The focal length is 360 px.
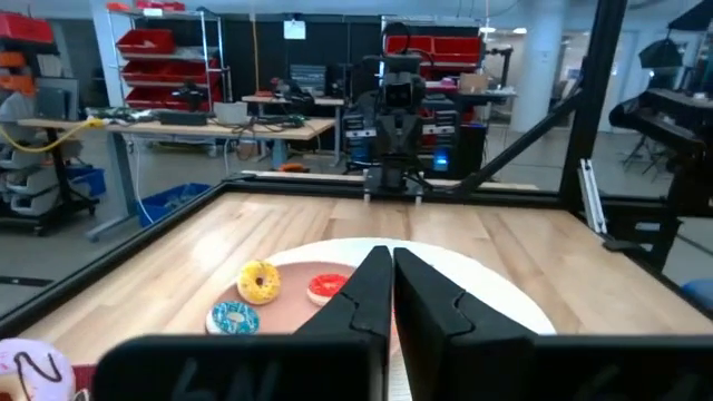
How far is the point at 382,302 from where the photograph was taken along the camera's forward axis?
71mm

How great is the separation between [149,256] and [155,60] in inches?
164.84

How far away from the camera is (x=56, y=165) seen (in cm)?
251.7

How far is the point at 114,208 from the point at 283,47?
238.7 centimetres

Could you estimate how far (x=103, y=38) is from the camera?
4.17 m

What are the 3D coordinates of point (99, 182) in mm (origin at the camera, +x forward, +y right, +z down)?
(2985, -2170, -185)

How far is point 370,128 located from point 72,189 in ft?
9.96

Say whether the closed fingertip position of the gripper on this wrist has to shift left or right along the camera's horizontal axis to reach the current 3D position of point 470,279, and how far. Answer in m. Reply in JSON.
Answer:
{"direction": "right", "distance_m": 0.133}

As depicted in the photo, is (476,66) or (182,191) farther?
(476,66)

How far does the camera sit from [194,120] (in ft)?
7.12

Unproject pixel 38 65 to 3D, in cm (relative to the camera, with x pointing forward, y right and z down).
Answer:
(226.7, -203.6, -88.2)

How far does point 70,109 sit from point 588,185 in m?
2.64

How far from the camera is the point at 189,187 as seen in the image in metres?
3.02

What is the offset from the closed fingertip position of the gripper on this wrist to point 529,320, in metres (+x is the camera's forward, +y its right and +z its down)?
(0.274, 0.171, 0.105)

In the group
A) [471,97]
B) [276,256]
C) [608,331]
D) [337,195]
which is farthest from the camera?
[471,97]

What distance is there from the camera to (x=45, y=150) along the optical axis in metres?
2.38

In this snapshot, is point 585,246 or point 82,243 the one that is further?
point 82,243

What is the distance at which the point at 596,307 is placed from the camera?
41.5cm

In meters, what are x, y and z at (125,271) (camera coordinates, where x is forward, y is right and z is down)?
(0.464, -0.304, 0.087)

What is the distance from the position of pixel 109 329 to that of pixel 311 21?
13.643 ft

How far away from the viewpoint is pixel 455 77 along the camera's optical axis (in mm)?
3411

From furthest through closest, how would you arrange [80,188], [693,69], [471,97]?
[693,69], [471,97], [80,188]

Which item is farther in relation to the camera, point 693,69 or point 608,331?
point 693,69

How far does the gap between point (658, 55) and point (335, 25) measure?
347.8 centimetres

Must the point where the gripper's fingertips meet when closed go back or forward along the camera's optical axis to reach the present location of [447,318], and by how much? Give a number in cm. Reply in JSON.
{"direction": "back", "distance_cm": 4.5}

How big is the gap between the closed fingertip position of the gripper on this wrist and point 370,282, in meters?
0.03

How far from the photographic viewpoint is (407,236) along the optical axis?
59.2 centimetres
